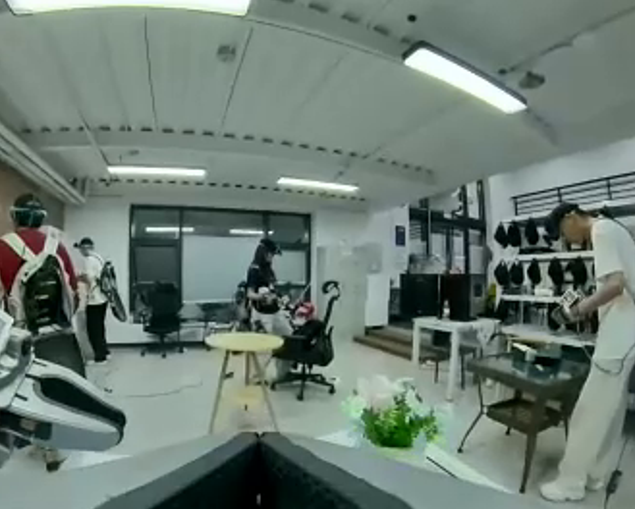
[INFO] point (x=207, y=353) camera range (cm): 405
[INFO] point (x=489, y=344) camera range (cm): 287
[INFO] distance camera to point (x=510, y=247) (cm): 301
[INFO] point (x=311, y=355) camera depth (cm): 265
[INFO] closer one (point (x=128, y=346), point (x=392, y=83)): point (x=392, y=83)
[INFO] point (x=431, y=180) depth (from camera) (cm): 462
